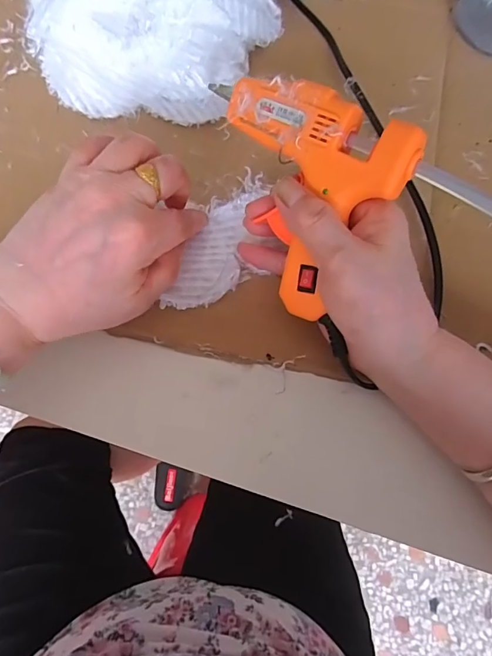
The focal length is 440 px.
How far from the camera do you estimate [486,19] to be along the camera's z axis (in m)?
0.367

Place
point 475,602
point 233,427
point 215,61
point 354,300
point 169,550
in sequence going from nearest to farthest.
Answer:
point 354,300, point 233,427, point 215,61, point 169,550, point 475,602

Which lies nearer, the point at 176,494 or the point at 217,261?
the point at 217,261

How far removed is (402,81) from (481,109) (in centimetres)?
6.5

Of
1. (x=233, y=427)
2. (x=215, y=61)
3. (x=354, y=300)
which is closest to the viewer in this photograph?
(x=354, y=300)

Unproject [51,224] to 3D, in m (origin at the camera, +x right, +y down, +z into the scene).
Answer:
(-0.101, -0.054, 0.227)

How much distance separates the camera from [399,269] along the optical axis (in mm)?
217

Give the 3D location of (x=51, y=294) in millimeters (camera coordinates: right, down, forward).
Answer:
(-100, -17, 223)

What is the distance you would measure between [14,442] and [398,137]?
0.513m

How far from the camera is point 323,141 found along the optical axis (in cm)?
22.8

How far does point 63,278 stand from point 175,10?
0.227 m

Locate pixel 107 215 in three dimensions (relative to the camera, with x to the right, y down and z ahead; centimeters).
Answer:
(-7.2, -5.8, 22.5)

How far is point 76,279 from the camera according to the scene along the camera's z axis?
0.225 metres

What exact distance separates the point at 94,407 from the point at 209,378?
74 millimetres

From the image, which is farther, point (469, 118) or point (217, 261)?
point (469, 118)

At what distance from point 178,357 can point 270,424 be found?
0.072 m

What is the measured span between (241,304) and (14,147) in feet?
0.696

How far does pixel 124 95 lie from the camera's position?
0.328m

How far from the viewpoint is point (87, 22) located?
301mm

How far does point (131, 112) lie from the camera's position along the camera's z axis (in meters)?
0.335

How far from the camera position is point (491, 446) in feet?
0.700

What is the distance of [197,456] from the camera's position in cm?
26.4

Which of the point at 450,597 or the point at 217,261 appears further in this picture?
the point at 450,597
